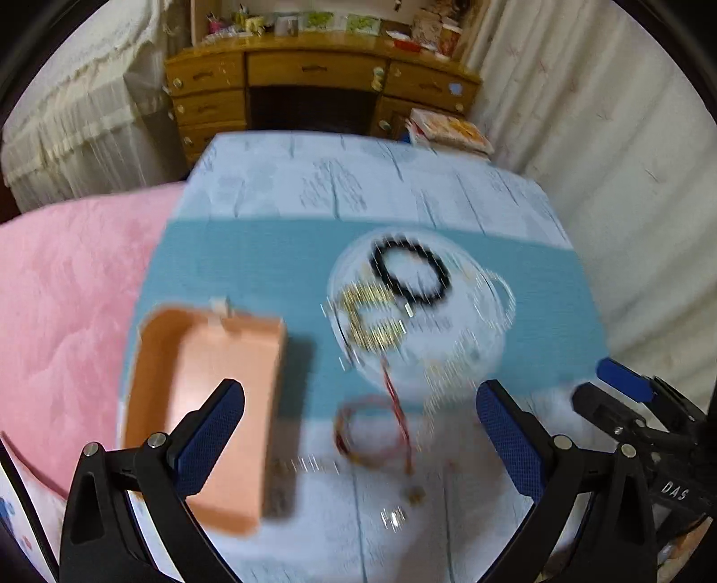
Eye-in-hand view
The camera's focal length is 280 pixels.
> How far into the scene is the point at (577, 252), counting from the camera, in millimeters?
449 mm
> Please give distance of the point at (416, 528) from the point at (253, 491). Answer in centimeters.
15.4 cm
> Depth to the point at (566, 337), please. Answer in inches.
12.2 in
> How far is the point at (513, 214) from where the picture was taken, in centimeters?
40.2 cm
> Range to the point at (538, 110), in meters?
0.497 m
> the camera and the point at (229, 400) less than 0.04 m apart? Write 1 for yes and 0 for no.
0
